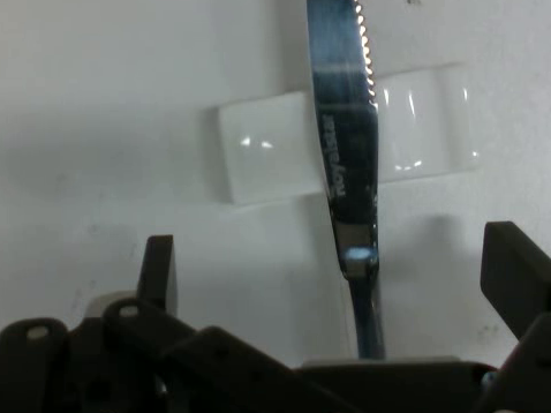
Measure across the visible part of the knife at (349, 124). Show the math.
Real size ≈ 1.7 cm
Endpoints: (317, 128), (377, 122)
Size in the image = sqrt((377 - 317)^2 + (128 - 122)^2) = 60 px
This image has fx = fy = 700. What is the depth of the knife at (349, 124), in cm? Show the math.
Distance from the camera = focal length * real size / size in the image = 700 * 1.7 / 60 = 19.8 cm
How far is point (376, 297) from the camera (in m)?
0.213
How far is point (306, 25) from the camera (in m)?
0.223
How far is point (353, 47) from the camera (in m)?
0.203
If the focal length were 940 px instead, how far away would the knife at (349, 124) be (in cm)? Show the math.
Distance from the camera = focal length * real size / size in the image = 940 * 1.7 / 60 = 26.6 cm
